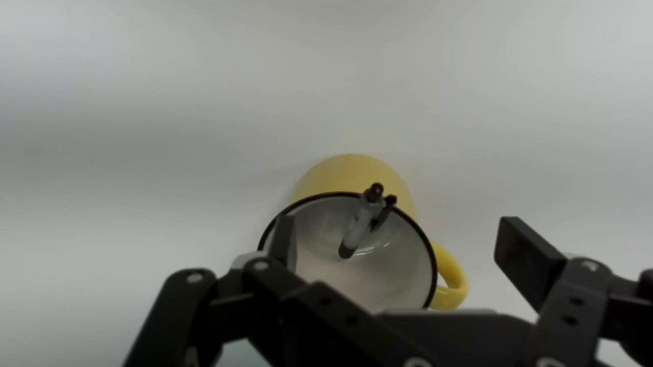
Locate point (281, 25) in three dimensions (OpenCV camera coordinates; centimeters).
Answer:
(-2.9, -10.0, 23.3)

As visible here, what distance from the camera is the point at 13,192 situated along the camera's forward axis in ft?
0.981

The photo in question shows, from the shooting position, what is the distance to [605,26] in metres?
0.217

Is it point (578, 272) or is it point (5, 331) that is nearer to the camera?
point (578, 272)

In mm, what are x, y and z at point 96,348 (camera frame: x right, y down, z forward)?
(-224, 158, 362)

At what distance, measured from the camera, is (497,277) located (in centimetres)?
28.9

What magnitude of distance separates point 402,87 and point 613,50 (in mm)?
124

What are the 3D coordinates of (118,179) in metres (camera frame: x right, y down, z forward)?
(-0.161, -0.004, 0.286)

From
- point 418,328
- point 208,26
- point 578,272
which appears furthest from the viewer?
point 208,26

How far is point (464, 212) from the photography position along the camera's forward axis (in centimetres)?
27.1

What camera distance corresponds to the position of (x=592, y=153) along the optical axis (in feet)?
0.809

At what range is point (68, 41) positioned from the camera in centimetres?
24.8

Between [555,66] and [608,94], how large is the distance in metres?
0.039

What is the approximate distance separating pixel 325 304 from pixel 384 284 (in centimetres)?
15.9

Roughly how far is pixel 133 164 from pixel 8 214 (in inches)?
4.97

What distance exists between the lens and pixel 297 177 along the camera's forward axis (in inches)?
10.74

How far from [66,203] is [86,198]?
0.020m

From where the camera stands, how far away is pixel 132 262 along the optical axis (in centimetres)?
31.7

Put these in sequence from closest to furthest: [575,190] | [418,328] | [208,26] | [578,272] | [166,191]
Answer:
[418,328] → [578,272] → [208,26] → [575,190] → [166,191]

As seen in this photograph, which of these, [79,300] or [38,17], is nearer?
[38,17]

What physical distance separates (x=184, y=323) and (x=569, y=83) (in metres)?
0.250

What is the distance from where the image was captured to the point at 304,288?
97mm

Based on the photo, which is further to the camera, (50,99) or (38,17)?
(50,99)
